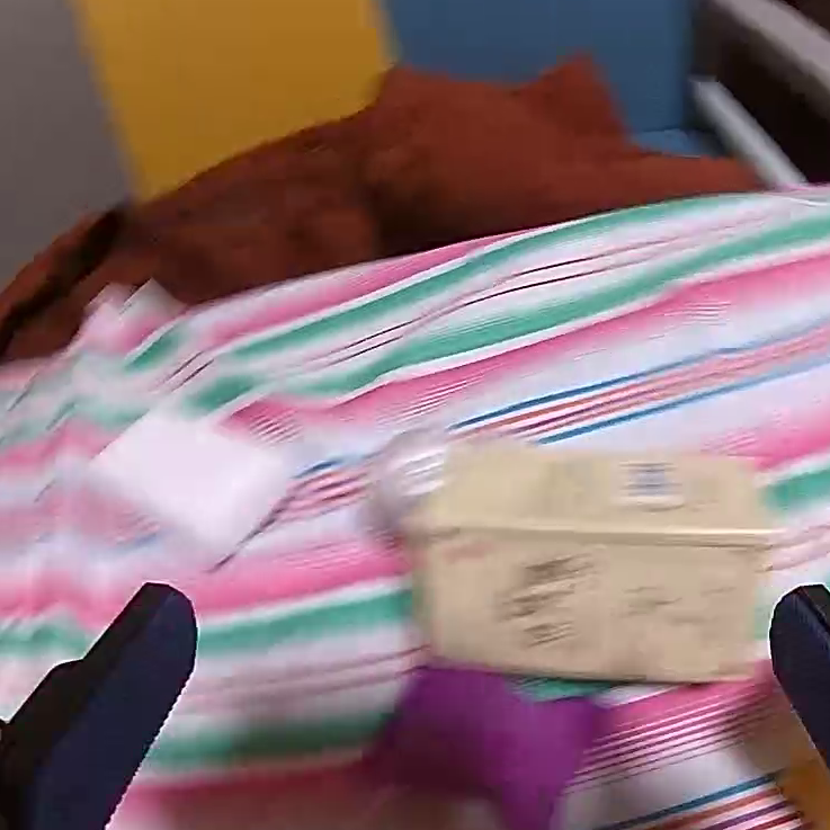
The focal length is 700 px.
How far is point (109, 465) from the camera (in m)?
0.286
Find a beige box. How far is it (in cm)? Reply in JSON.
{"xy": [597, 565], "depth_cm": 17.8}
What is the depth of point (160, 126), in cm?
77.8
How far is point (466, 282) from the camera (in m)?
0.342
